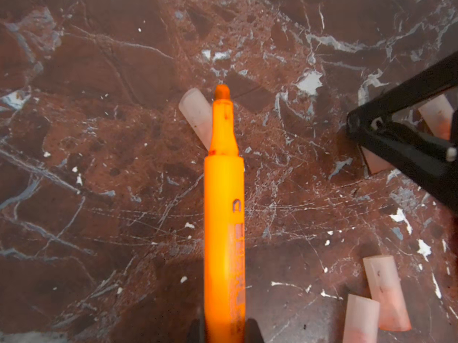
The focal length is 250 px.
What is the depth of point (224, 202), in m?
0.085
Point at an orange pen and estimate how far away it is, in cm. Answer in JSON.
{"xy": [224, 219], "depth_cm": 8.4}
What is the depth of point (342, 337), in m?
0.136
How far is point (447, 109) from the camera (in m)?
0.169
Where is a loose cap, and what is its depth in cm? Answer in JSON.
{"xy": [197, 121], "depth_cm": 13.6}
